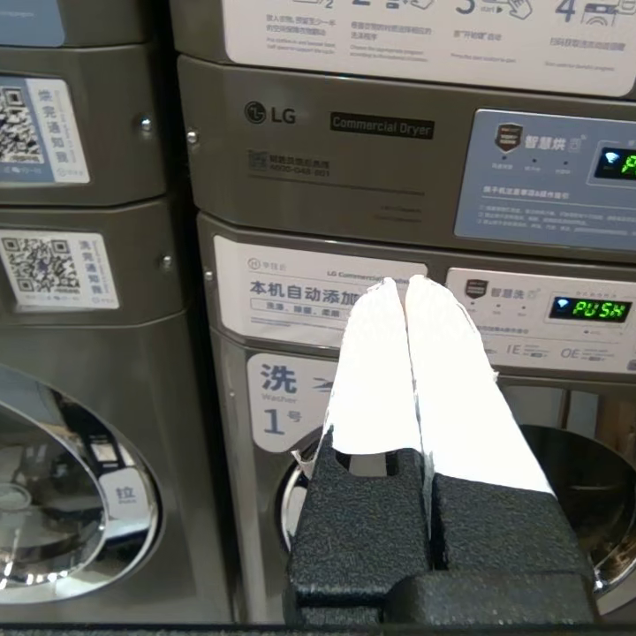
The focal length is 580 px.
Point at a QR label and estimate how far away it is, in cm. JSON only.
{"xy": [56, 263], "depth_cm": 54.0}
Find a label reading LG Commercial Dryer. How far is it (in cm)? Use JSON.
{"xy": [559, 323], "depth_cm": 51.9}
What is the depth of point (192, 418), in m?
0.700
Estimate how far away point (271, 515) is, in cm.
74.2
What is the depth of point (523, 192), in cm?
44.2
